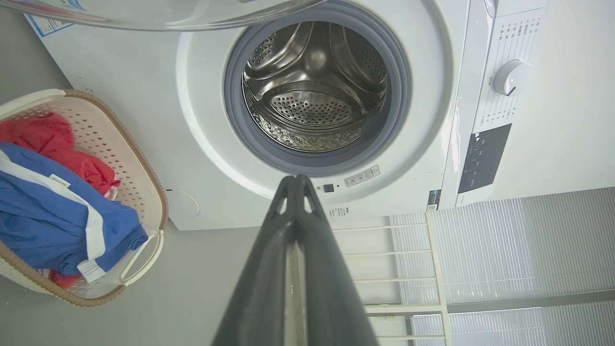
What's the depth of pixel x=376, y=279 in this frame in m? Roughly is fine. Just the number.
1.9
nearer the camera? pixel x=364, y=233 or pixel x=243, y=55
pixel x=243, y=55
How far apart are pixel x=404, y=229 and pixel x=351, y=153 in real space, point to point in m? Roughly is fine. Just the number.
1.7
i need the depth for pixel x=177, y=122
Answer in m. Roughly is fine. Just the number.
0.5
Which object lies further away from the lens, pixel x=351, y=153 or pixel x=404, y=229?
pixel x=404, y=229
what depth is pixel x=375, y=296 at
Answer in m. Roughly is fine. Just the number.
1.9
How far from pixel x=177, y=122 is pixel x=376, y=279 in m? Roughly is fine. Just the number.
2.0
